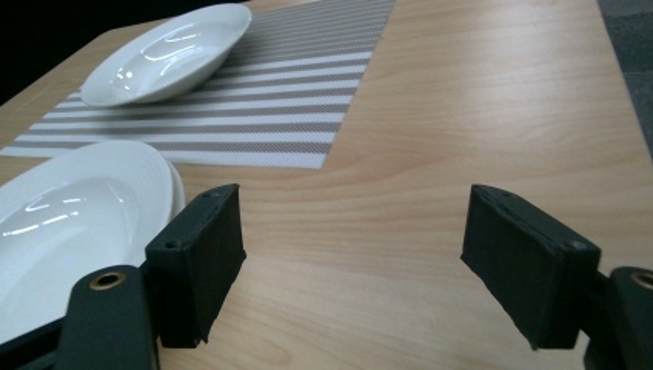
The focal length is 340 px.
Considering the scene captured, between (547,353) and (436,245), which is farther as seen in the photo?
(436,245)

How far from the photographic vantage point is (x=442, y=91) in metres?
0.25

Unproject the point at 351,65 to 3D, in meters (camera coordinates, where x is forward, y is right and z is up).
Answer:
(0.307, 0.024, 0.109)

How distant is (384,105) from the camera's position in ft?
0.84

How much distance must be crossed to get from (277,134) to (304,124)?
0.02 m

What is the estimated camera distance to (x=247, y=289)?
7.29 inches

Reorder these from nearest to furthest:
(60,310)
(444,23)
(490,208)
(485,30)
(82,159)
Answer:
(490,208), (60,310), (82,159), (485,30), (444,23)

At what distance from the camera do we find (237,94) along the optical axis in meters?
0.34

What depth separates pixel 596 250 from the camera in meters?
0.06

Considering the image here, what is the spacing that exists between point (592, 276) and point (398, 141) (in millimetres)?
169

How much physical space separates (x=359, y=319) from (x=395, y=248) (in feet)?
0.13

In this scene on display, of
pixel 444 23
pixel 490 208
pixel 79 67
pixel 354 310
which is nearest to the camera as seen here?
pixel 490 208

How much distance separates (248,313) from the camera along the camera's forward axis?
175 mm

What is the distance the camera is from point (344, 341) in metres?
0.15

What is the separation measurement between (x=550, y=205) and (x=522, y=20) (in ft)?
0.62

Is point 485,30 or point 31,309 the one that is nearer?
point 31,309

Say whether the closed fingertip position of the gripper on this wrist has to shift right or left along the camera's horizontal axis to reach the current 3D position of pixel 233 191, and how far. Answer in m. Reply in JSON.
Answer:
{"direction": "left", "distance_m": 0.035}

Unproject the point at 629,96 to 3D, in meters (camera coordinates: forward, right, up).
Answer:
(0.193, 0.176, 0.051)

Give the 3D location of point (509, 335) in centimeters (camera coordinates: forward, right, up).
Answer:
(13.5, 7.4, -6.1)

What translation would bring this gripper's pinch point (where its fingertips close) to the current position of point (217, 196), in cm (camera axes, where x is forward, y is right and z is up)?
(-2.2, -3.8, 0.3)

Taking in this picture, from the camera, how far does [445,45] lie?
285 mm

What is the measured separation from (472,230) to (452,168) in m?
0.11

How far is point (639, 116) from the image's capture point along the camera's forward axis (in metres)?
0.19

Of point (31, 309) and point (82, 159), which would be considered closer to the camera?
point (31, 309)

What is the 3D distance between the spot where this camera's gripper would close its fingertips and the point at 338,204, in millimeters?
94

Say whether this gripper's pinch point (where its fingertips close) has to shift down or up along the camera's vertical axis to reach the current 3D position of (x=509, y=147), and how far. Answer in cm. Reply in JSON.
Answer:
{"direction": "up", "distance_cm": 2.9}

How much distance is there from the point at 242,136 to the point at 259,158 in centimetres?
3.9
